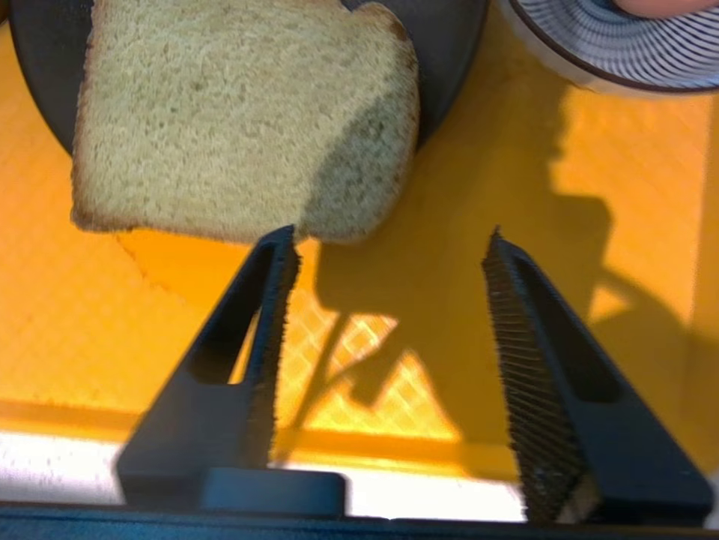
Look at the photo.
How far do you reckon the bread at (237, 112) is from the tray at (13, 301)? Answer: Looks like 6.4 inches.
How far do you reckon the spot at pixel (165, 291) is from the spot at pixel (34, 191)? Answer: Looks like 3.3 inches.
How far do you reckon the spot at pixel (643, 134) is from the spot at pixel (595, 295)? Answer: Looks like 2.7 inches.
